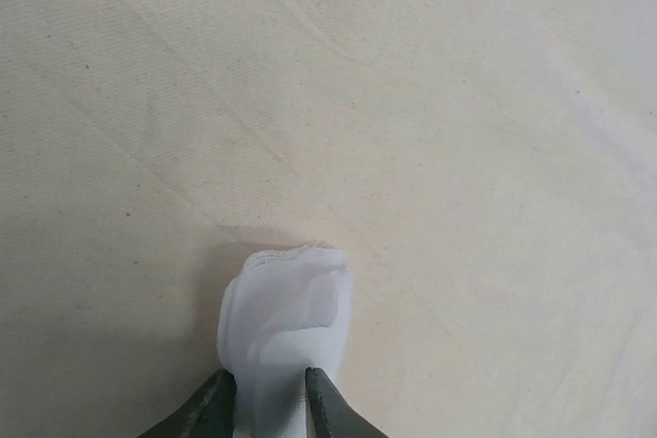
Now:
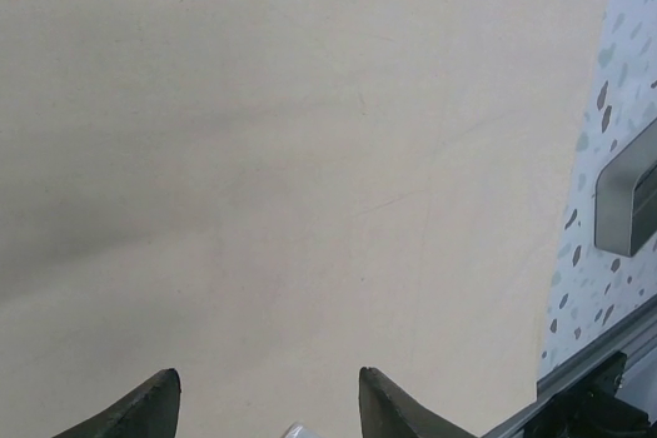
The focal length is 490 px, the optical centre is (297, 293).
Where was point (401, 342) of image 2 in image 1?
out of view
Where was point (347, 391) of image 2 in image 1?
out of view
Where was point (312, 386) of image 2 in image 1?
out of view
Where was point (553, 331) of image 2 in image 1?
out of view
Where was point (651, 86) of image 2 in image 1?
out of view
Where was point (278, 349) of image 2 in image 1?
out of view
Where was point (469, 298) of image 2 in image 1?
out of view
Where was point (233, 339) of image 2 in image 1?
out of view
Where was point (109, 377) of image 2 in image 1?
out of view
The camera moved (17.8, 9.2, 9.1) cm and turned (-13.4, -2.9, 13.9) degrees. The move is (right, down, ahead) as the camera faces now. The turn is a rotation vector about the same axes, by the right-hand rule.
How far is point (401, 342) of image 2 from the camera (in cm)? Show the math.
Match in image 1: out of view, so can't triangulate
Depth ≈ 32.1 cm
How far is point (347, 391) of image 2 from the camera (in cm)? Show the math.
Match in image 1: out of view, so can't triangulate
Depth ≈ 30.7 cm
